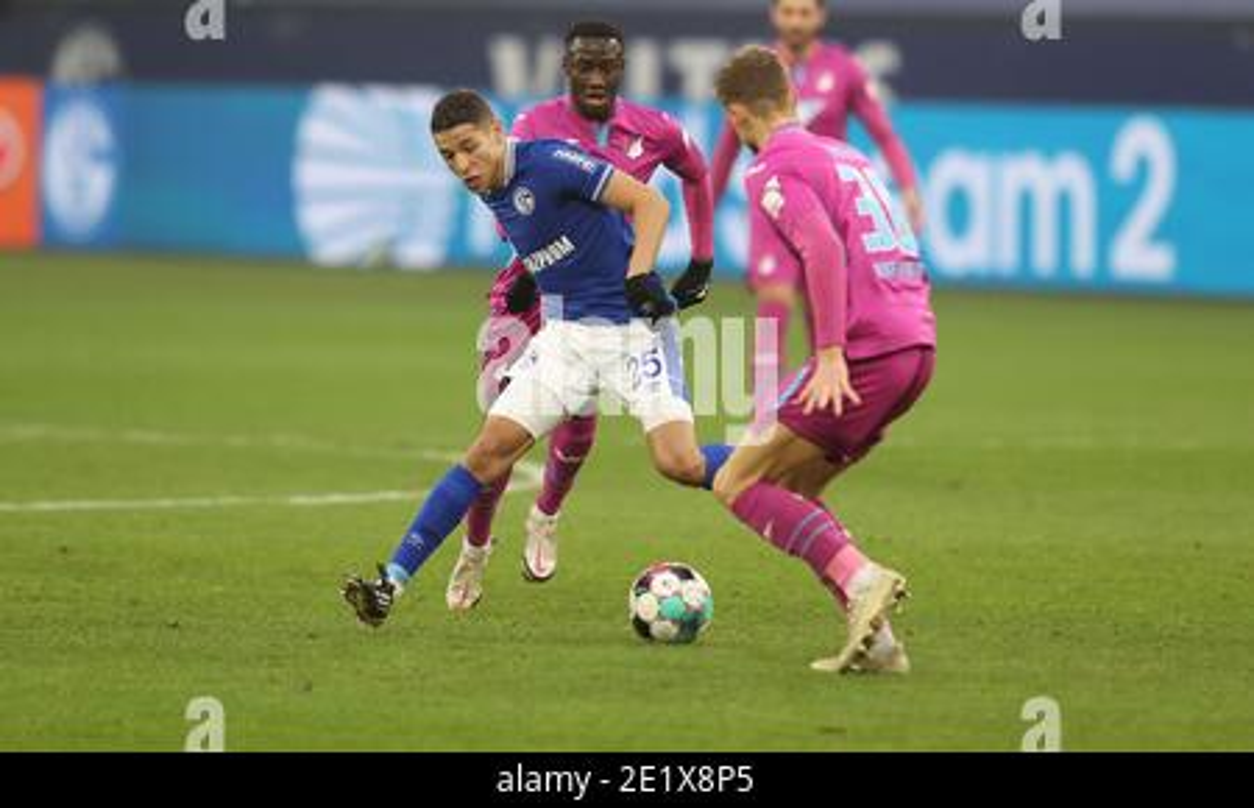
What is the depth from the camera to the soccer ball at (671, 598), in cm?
1906.2
